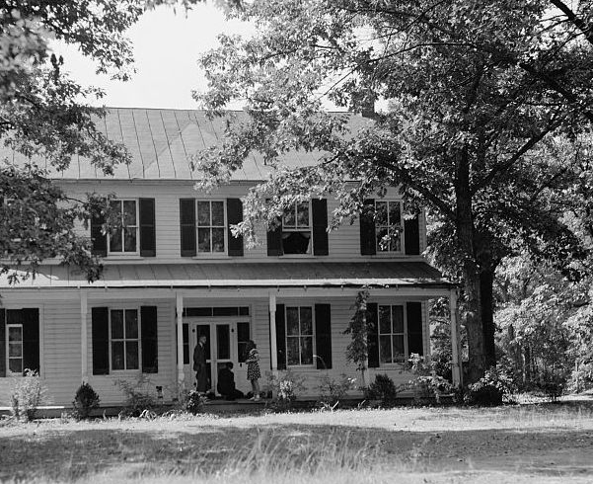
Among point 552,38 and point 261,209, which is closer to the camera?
point 552,38

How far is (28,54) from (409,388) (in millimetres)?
19448

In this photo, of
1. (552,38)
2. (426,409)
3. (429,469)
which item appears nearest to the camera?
(429,469)

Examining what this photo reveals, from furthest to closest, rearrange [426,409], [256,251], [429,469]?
[256,251] → [426,409] → [429,469]

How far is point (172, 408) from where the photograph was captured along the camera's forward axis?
19.9 metres

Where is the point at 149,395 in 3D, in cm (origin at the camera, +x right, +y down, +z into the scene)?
(-330, 344, 1993)

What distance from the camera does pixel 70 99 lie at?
42.2 feet

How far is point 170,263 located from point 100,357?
9.70 ft

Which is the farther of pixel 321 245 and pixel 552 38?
pixel 321 245

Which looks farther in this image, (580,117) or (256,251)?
(256,251)

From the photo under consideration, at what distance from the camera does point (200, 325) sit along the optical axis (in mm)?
23018

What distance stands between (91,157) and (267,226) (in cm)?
688

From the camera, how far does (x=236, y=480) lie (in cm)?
767

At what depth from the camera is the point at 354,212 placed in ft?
68.1

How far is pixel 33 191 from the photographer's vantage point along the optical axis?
1339 cm

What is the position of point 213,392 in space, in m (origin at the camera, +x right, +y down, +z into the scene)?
(-2.07, 3.76, 22.26)

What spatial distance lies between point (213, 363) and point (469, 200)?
24.9 ft

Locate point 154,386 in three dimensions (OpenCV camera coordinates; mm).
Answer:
(-3507, 3567, 21939)

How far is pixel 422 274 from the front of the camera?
23.5 m

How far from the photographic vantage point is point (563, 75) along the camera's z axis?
16257mm

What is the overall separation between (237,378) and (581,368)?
59.8 ft

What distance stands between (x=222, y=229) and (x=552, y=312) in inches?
534

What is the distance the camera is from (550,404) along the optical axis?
20.6m
